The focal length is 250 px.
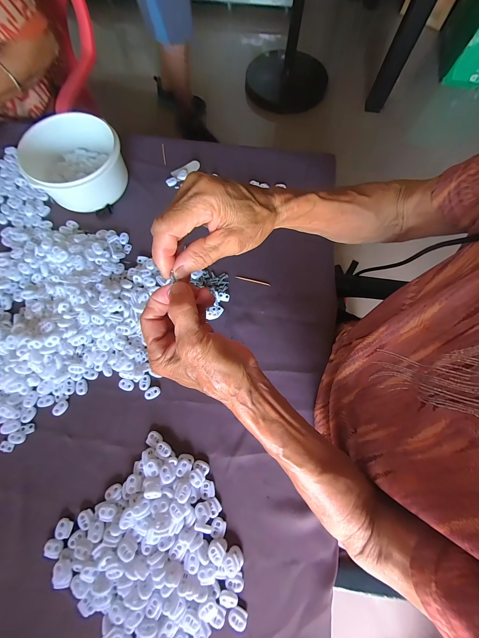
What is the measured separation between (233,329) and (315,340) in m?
0.135

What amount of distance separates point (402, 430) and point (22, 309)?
1.787 ft

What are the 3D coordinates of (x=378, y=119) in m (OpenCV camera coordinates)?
(0.724, -1.040, 1.302)

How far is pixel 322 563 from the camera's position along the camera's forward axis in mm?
314

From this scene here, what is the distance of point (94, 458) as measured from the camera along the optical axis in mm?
349

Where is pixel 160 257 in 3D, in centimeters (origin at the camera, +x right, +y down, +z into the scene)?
(-5.8, -4.5, 18.3)

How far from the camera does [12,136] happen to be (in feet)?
1.707

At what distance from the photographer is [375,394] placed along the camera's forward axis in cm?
28.5

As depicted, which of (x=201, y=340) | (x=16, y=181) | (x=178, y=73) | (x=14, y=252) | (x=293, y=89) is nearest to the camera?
(x=201, y=340)

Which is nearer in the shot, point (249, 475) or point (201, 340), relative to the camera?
point (201, 340)

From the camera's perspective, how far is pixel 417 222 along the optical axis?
28.6 centimetres

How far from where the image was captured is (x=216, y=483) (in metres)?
0.340

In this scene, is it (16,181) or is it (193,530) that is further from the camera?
(16,181)

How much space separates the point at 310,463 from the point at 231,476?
15.9 cm

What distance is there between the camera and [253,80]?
1.181m

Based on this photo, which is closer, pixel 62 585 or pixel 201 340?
pixel 201 340

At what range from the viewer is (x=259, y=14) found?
138.9cm

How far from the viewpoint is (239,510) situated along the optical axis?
332 mm

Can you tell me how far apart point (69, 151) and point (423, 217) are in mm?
596

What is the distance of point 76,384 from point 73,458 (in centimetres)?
10.0

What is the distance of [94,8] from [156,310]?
2.191 meters

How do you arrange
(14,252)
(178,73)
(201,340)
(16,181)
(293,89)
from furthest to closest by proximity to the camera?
(293,89) → (178,73) → (16,181) → (14,252) → (201,340)

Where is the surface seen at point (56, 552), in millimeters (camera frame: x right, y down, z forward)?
(-227, 290, 309)
